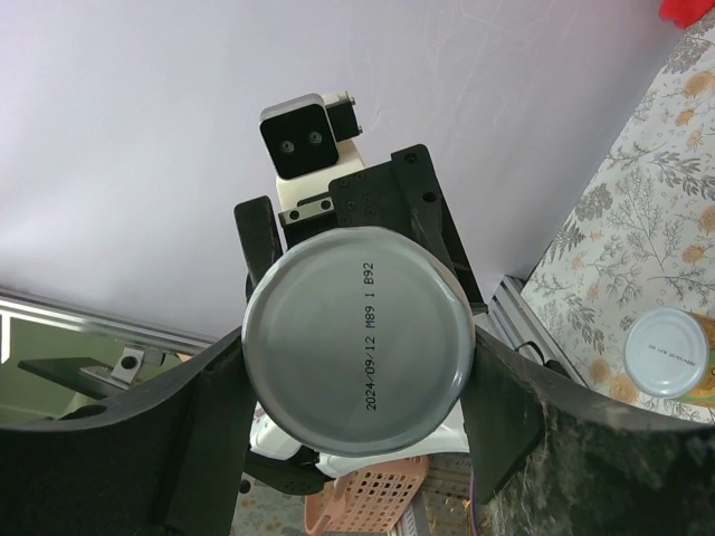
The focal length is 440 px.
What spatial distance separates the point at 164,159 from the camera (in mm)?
622

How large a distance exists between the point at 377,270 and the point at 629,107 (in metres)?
0.667

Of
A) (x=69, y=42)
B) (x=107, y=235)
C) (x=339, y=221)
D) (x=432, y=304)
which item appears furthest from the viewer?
(x=107, y=235)

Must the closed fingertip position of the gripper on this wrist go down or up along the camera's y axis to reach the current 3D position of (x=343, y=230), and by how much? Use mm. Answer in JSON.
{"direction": "up", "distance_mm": 30}

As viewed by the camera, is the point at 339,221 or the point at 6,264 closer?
the point at 339,221

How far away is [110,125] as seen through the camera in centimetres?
59.2

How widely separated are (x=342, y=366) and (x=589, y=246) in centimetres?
57.1

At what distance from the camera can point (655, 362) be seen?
35.6 cm

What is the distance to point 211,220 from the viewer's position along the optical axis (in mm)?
674

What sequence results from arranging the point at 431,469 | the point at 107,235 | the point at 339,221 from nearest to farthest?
the point at 339,221
the point at 107,235
the point at 431,469

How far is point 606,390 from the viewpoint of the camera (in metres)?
0.499

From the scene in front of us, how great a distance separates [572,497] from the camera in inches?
2.59

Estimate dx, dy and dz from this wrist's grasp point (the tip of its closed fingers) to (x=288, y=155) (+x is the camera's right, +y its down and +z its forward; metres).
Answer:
(-0.045, -0.092, 0.126)

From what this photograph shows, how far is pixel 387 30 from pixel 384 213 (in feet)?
1.378

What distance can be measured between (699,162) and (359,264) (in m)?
0.520

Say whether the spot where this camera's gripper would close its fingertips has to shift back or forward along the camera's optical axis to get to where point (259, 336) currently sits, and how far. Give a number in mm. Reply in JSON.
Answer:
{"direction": "back", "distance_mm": 33}

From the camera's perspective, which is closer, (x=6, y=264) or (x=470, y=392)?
(x=470, y=392)

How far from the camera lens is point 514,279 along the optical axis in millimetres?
755

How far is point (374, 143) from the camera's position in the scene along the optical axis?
0.638m

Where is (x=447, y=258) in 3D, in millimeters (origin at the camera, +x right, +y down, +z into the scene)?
(36, -6, 184)

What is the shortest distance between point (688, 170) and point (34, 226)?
875 mm

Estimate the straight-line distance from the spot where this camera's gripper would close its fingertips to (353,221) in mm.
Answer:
117

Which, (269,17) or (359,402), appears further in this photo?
(269,17)

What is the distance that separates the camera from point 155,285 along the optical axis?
0.723m

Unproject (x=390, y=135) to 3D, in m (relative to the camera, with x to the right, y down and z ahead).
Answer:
(0.042, -0.199, 0.633)

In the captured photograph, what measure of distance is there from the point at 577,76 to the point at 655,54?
4.06 inches

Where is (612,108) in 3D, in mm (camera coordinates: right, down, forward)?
(367, -240, 632)
